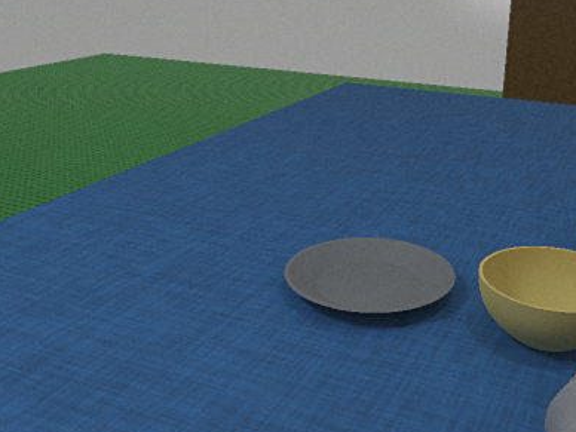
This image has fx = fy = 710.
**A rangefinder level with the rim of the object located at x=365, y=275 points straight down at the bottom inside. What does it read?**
~12 mm

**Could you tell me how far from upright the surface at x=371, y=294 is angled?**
~90 degrees

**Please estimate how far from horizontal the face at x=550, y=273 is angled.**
~67 degrees

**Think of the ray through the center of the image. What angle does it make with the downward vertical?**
~69 degrees

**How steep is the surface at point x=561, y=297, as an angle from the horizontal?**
~47 degrees

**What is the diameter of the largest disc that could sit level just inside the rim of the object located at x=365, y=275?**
~135 mm

